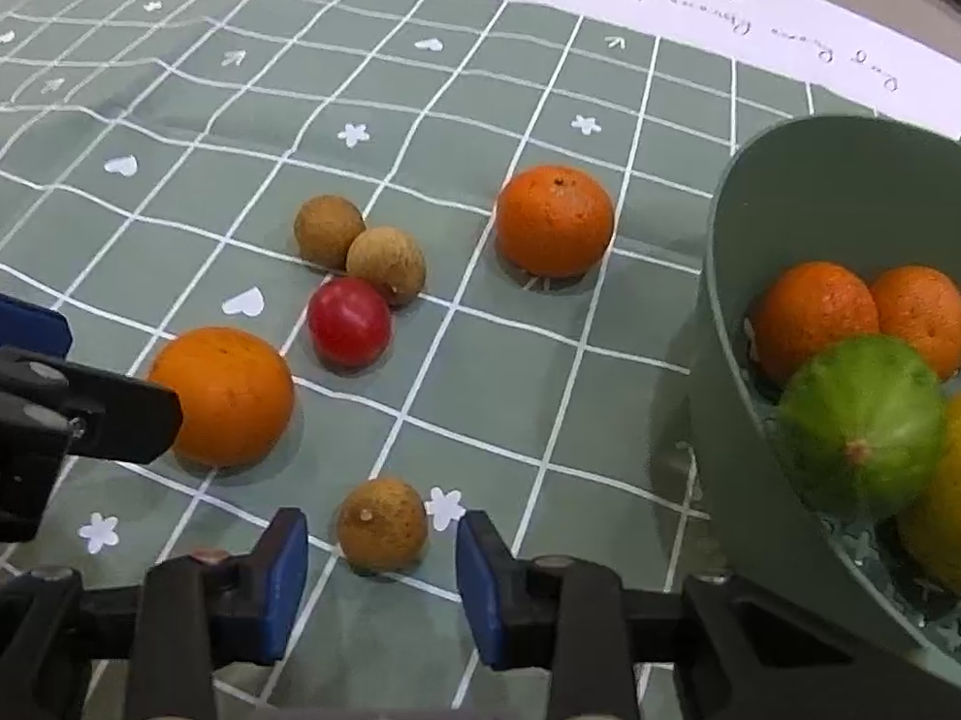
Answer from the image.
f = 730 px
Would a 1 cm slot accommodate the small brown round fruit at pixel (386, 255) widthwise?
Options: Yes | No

No

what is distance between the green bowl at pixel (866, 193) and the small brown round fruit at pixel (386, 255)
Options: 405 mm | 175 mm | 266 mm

175 mm

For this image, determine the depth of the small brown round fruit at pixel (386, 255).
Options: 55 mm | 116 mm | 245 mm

245 mm

